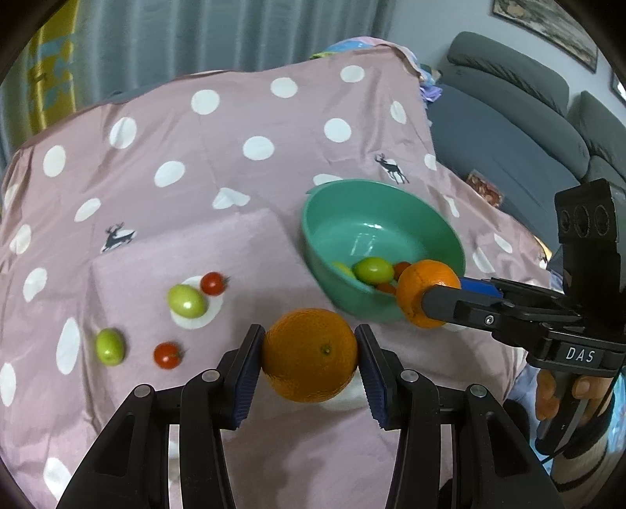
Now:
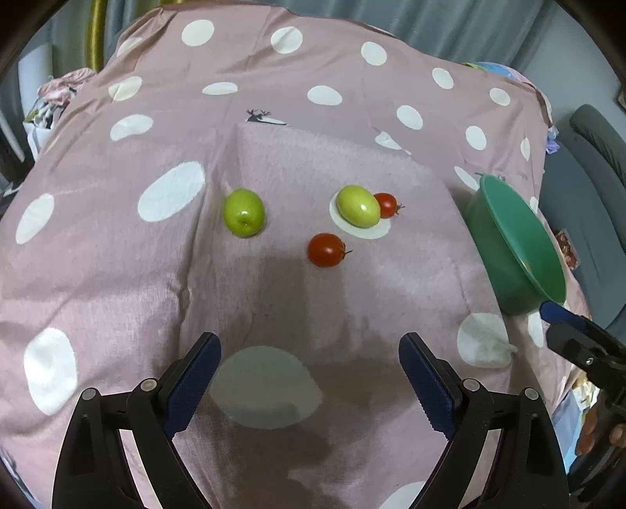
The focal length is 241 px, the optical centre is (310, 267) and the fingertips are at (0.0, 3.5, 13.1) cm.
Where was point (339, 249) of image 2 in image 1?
[174, 353]
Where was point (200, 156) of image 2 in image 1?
[74, 310]
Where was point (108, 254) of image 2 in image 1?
[56, 400]
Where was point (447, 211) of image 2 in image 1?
[281, 252]
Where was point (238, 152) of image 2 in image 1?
[96, 291]
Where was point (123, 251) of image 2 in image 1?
[62, 397]
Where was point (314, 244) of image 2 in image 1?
[157, 356]
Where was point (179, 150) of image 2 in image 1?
[64, 305]
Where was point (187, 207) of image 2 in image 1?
[77, 360]
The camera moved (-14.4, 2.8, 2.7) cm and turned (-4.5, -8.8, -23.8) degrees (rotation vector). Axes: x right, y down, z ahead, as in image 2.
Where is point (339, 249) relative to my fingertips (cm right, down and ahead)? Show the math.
Match in image 1: (174, 353)
Lens distortion: too large to triangulate
Depth ~ 18.8 cm
Right of the camera = (x - centre x) * depth / focal length = (339 - 310) * 18.8 / 241 = 2.3 cm
Down from the camera = (y - centre y) * depth / focal length = (249 - 267) * 18.8 / 241 = -1.4 cm
Offset = (right, down, depth) - fingertips = (2.3, -1.4, 18.8) - (0.0, 3.5, 13.1) = (2.3, -4.9, 5.7) cm
Between the fingers? no
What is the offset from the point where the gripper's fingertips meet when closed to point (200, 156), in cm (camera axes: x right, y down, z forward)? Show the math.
Match in image 1: (74, 310)
Lens distortion: too large to triangulate
Depth ~ 19.4 cm
Right of the camera ~ -10.5 cm
Down from the camera ~ -10.5 cm
Offset = (right, down, depth) - fingertips = (-10.5, -10.5, 19.4) - (0.0, 3.5, 13.1) = (-10.5, -14.0, 6.3) cm
Between the fingers? no
